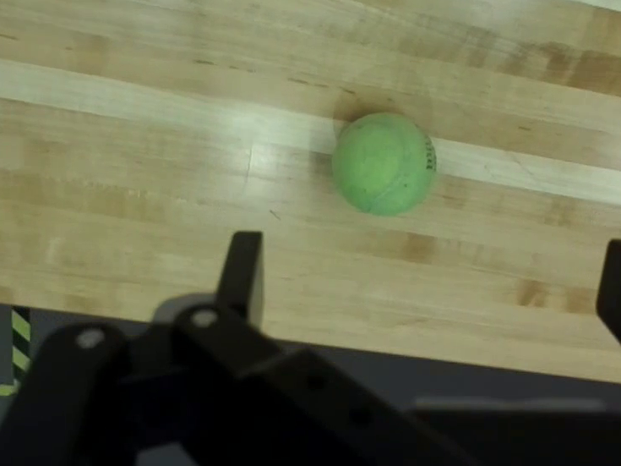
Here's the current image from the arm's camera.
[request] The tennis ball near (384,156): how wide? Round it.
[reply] I'd say 6 centimetres.
